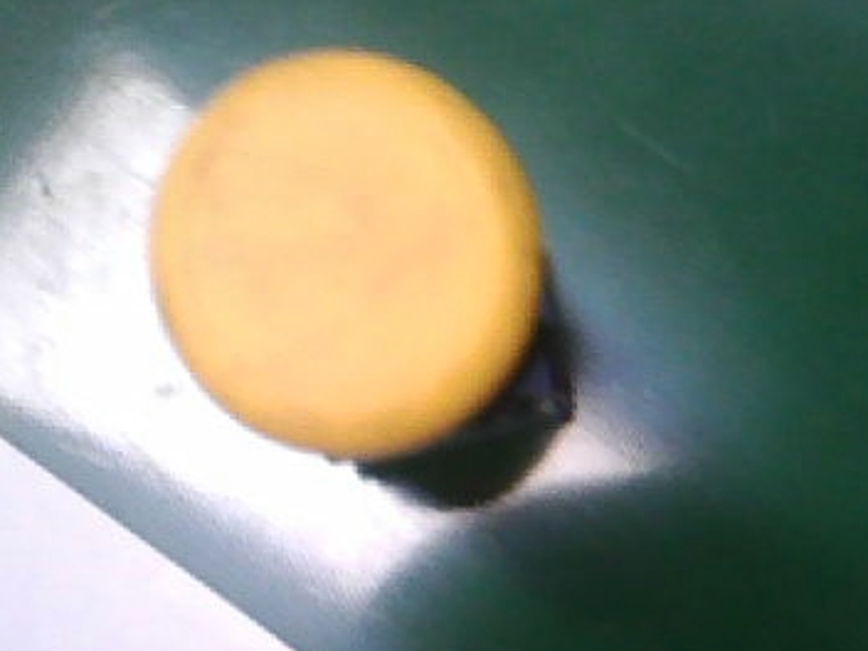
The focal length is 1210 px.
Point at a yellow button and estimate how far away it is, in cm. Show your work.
Location: (351, 255)
Edge pixels: (184, 145), (516, 366)
Span in pixels = sqrt((516 - 184)^2 + (366 - 145)^2) = 399 px
Physical span ≈ 3.3 cm
Depth = focal length * physical span / span in pixels = 1210 * 3.3 / 399 = 10.0 cm
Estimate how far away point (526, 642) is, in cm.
18.6
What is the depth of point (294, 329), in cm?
9.9
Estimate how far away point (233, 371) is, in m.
0.099
